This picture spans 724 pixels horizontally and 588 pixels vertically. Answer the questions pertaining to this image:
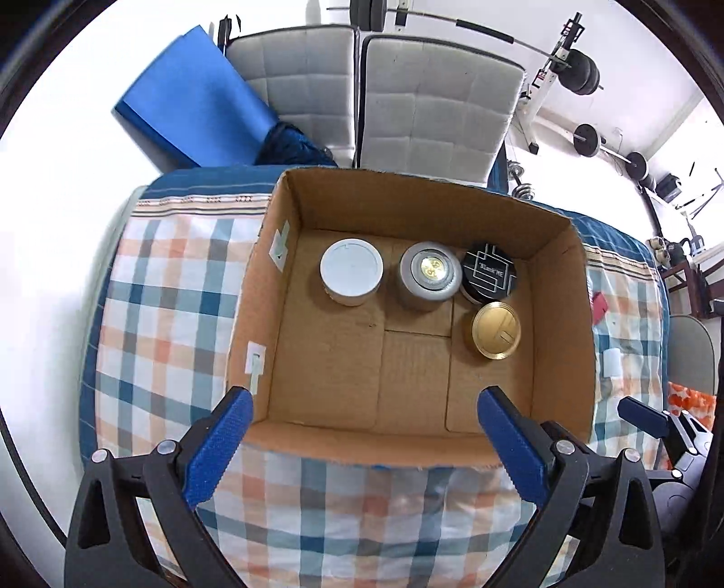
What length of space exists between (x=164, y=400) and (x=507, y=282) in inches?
17.40

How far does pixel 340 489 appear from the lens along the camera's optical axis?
0.254 meters

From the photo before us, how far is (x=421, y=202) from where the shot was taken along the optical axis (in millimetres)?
264

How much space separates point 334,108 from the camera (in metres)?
0.613

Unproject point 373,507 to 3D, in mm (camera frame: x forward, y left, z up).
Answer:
(249, -11, -222)

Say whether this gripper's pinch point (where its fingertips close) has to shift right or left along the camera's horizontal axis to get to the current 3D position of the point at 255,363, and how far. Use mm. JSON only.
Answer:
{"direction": "left", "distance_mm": 98}

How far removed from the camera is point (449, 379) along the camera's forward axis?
290 millimetres

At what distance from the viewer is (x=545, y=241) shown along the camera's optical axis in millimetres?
283

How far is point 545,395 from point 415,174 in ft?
2.210

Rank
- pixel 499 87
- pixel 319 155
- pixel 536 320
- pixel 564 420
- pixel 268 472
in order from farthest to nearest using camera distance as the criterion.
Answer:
pixel 319 155 → pixel 499 87 → pixel 536 320 → pixel 268 472 → pixel 564 420

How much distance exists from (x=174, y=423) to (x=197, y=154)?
534mm

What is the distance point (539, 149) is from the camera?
135.3 centimetres

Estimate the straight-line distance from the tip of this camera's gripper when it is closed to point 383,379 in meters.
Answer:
0.166

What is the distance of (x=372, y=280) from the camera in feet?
0.902

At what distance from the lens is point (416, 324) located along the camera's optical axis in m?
0.307

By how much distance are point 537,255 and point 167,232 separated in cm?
51.8

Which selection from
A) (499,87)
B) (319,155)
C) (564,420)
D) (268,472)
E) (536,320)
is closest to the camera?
(564,420)

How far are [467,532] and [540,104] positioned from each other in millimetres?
2140

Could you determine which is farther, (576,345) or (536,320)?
(536,320)

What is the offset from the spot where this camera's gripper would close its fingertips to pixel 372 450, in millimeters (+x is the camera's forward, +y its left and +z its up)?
(73, -8, -81)

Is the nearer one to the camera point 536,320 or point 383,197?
point 383,197

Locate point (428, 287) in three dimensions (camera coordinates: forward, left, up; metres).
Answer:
(0.265, -0.064, 0.019)

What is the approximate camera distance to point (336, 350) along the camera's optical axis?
29.4cm

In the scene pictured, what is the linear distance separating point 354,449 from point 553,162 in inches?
78.75

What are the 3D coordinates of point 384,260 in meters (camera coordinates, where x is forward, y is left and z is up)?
(0.322, -0.025, 0.055)

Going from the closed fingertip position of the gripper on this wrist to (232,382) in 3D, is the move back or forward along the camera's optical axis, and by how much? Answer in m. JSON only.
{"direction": "forward", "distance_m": 0.061}

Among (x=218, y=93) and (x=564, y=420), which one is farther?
(x=218, y=93)
